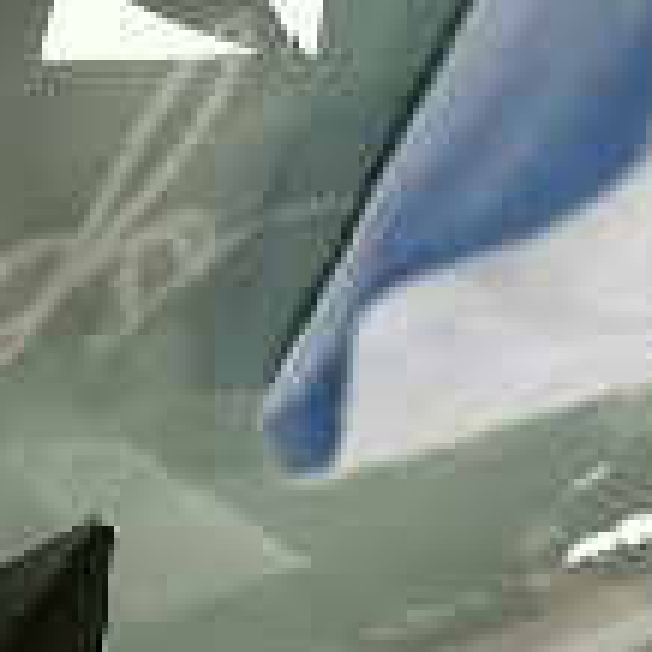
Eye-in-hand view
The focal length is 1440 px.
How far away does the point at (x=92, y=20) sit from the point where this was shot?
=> Roughly 14.3 centimetres
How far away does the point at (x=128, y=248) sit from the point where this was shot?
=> Roughly 16.9 centimetres
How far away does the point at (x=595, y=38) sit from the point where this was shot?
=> Roughly 18.4 centimetres
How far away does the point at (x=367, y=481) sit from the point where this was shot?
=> Roughly 23.9 centimetres
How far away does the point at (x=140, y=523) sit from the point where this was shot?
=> Roughly 21.3 centimetres
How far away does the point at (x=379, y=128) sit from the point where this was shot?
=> Roughly 17.5 centimetres
